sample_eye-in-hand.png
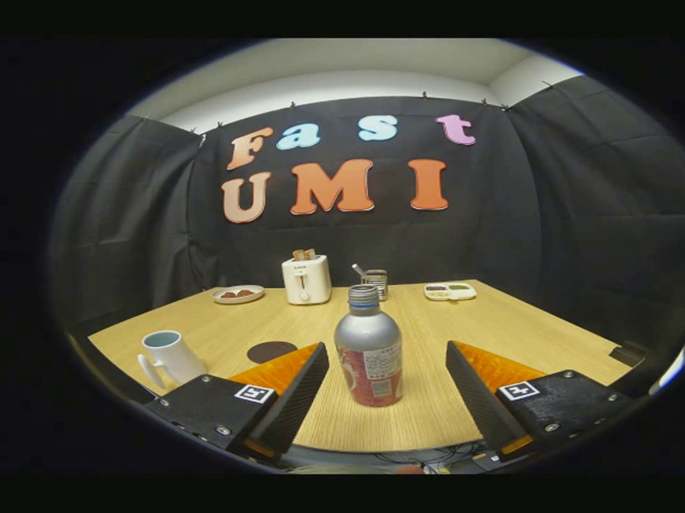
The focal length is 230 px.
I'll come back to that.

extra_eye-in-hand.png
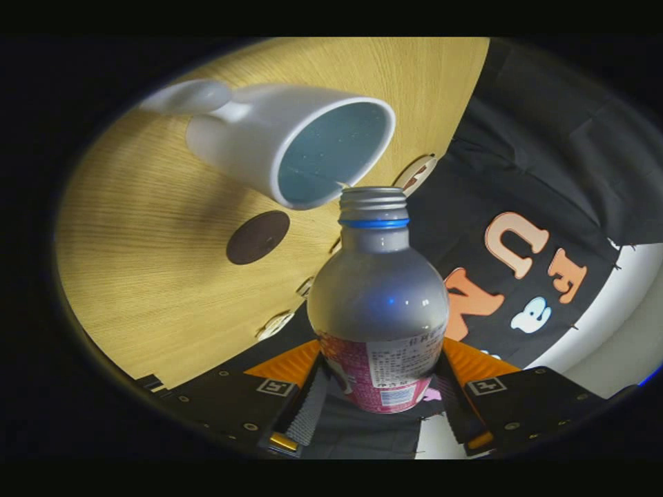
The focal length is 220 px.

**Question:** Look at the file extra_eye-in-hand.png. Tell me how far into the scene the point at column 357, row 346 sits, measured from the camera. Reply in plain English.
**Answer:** Looking through the camera, the point at column 357, row 346 is about 0.087 meters away.

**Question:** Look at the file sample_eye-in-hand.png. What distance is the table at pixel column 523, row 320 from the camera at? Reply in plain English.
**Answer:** The range from the camera to the table at pixel column 523, row 320 is 0.364 meters.

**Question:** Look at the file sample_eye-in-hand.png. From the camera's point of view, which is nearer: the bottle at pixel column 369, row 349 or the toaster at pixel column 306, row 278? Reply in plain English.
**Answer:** Between the bottle at pixel column 369, row 349 and the toaster at pixel column 306, row 278, the one that comes first in depth is the bottle.

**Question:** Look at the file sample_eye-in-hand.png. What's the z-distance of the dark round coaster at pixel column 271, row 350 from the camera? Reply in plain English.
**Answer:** From the look of it, the dark round coaster at pixel column 271, row 350 is 0.412 meters from the camera.

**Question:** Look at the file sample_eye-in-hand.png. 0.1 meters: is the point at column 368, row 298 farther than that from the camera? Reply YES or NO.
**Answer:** YES

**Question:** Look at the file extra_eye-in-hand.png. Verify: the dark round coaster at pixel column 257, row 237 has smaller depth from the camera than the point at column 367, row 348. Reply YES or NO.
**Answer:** NO

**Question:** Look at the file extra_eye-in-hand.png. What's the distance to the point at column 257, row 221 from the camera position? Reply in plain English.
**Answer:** The distance from the camera to the point at column 257, row 221 is 0.291 meters.

